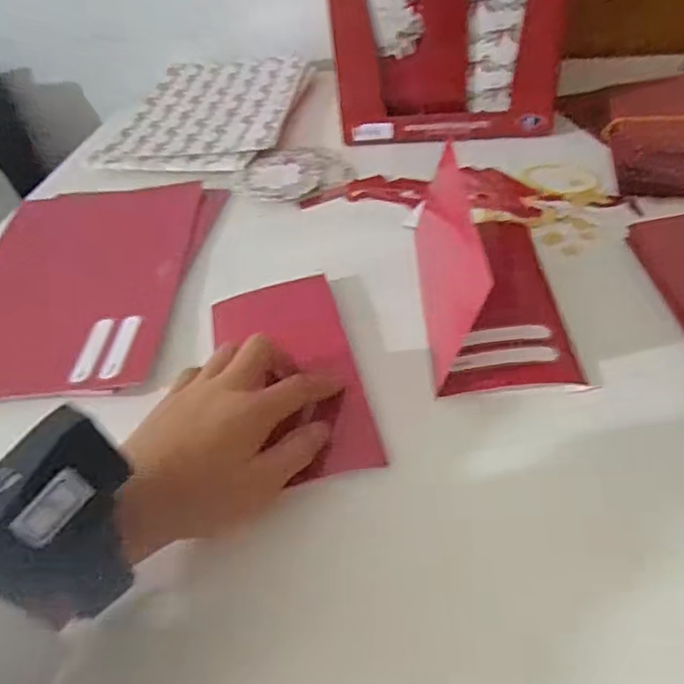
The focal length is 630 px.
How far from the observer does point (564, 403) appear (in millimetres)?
346

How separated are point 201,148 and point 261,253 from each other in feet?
0.630

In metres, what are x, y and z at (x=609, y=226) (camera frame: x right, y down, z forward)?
(0.200, -0.087, 0.471)

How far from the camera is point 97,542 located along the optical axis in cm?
23.1

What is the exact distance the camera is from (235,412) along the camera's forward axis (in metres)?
0.303

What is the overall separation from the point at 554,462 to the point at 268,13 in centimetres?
109.7

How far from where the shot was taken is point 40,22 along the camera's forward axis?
91.0 cm

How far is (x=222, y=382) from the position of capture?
12.24 inches

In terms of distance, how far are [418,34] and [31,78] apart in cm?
58.3

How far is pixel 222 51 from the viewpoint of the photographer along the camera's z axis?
1.131 m

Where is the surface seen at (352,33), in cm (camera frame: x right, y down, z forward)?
(0.9, -27.2, 55.3)

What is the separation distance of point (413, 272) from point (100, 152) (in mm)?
365

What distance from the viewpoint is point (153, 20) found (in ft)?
3.417

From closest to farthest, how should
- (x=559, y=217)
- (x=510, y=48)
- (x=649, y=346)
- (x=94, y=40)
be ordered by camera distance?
(x=649, y=346) < (x=559, y=217) < (x=510, y=48) < (x=94, y=40)

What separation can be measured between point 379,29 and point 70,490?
484 millimetres

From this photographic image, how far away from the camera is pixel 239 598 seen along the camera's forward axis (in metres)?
0.290

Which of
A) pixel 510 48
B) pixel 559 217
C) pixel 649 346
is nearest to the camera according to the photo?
pixel 649 346

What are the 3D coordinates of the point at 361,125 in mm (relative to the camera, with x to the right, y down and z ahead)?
(19, -209, 608)

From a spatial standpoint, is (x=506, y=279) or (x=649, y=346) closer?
(x=649, y=346)

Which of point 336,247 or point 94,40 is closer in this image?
point 336,247

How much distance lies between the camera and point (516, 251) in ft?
1.497

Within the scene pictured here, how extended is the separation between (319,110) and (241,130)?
0.333 ft

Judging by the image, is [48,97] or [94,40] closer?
[48,97]
